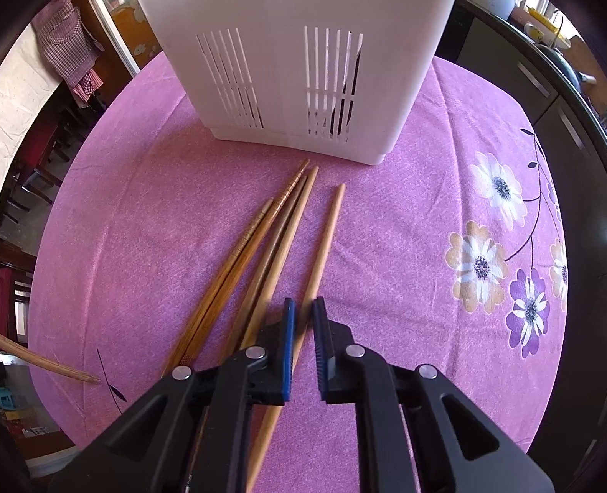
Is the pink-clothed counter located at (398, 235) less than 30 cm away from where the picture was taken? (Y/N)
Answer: Y
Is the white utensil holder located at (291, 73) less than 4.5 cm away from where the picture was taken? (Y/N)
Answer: N
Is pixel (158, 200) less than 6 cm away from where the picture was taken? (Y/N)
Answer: N
